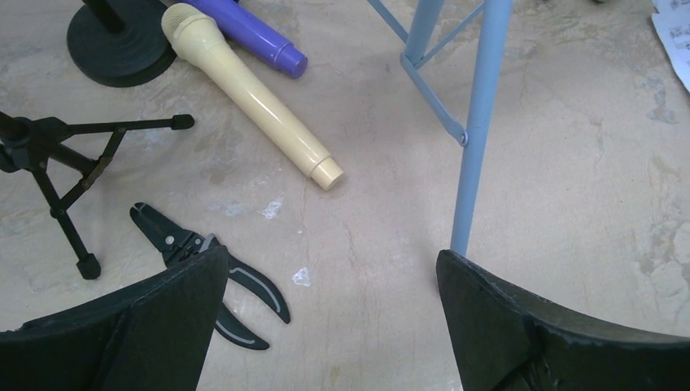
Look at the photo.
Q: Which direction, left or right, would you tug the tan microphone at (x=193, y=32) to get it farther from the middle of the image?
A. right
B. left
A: B
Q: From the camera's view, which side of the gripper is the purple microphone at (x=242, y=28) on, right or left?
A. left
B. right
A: A
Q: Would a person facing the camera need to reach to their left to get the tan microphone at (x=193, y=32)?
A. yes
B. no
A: B
